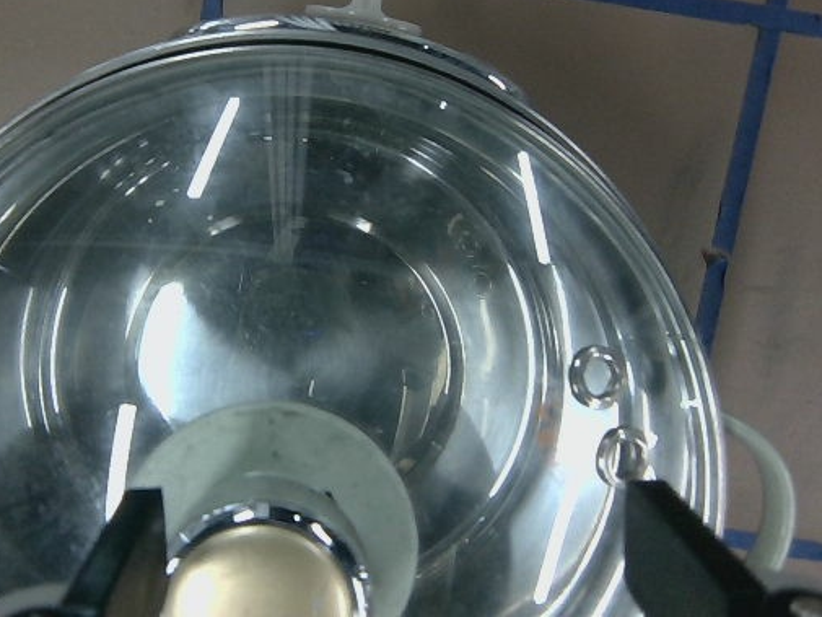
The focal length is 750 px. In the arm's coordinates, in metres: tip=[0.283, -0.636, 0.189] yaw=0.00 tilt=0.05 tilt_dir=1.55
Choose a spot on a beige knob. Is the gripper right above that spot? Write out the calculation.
Beige knob: pixel (264, 559)
Going straight down, the gripper lands at: (387, 481)
Error right in the image ≈ -0.026 m
Error up in the image ≈ -0.005 m
Image right, in the arm's axes = (cos(yaw), sin(yaw)) = (cos(0.00), sin(0.00)) = (1.000, 0.000)
Image up, in the arm's axes = (-sin(yaw), cos(yaw)) = (0.000, 1.000)
Move = error right × image right + error up × image up = -0.026 × (1.000, 0.000) + (-0.005) × (0.000, 1.000) = (-0.026, -0.005) m
Goal = tip + move = (0.283, -0.636) + (-0.026, -0.005) = (0.257, -0.641) m
Length of the move = √((-0.026)² + (-0.005)²) = 0.026 m
Lined up (within 0.02 m)? 0.026 ≥ 0.02, so no
